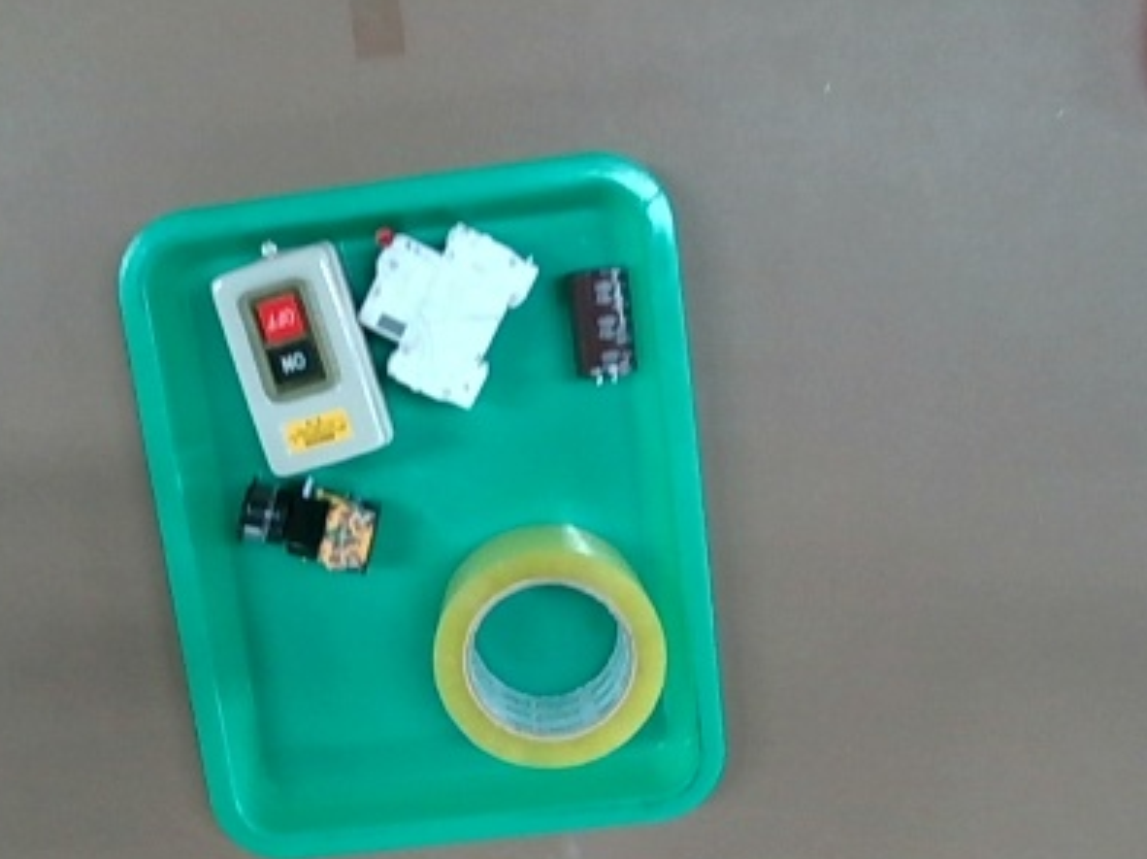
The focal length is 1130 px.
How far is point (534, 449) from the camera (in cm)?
56.5
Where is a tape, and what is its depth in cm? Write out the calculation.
Location: (528, 729)
Endpoints: (550, 525), (550, 767)
Apparent span = 767 - 525 = 242 px
True span ≈ 11.6 cm
Depth = focal length × true span / apparent span = 1130 × 11.6 / 242 = 54.2 cm
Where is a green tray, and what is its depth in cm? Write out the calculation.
Location: (336, 752)
Endpoints: (388, 182), (469, 838)
Apparent span = √((469 - 388)² + (838 - 182)²) = 661 px
True span ≈ 32.8 cm
Depth = focal length × true span / apparent span = 1130 × 32.8 / 661 = 56.1 cm
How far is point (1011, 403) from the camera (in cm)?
55.6
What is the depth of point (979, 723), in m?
0.587
